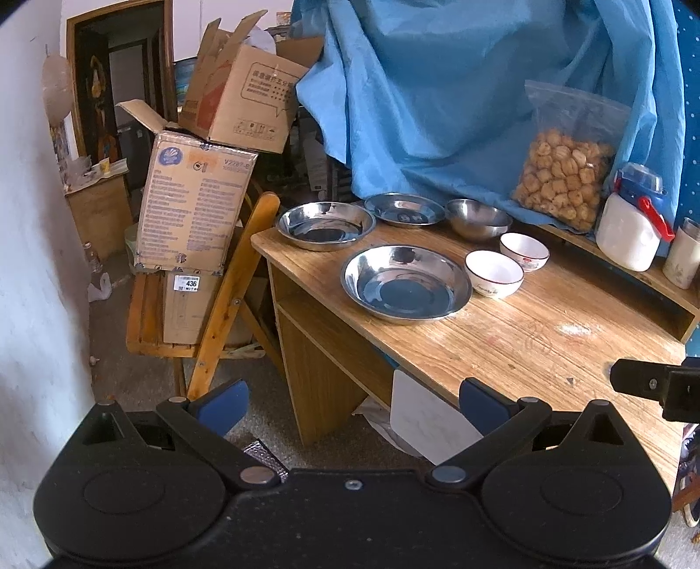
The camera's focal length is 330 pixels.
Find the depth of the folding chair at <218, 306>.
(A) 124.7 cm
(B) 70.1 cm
(B)
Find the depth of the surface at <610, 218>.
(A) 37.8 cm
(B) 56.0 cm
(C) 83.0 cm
(A)
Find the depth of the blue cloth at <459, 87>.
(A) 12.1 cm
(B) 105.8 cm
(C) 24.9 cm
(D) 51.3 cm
(D)
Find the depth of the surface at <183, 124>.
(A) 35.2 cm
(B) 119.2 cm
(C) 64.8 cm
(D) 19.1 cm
(C)
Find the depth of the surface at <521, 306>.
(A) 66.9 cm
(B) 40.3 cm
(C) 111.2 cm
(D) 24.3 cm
(B)
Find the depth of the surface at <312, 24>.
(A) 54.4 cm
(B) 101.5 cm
(A)
